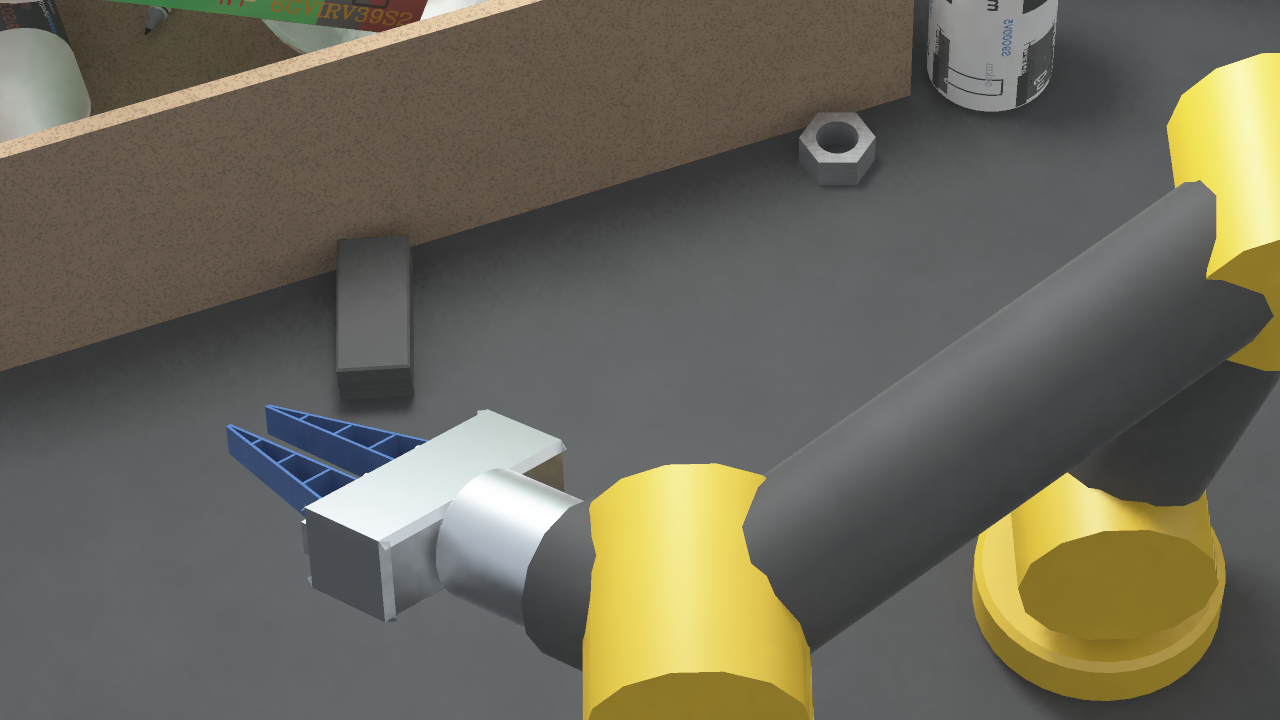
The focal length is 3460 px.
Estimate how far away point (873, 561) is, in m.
1.506
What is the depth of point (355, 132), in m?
1.909
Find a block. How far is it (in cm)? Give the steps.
Location: (374, 318)
Endpoints: (336, 318), (413, 318)
Apparent size = 413 - 336 = 77 px
True size ≈ 4.3 cm
Depth = focal length × true size / apparent size = 3460 × 4.3 / 77 = 193.2 cm
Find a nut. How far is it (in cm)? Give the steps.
Location: (840, 134)
Endpoints: (799, 148), (874, 148)
Apparent size = 874 - 799 = 75 px
True size ≈ 4.3 cm
Depth = focal length × true size / apparent size = 3460 × 4.3 / 75 = 198.4 cm
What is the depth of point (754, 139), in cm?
203.6
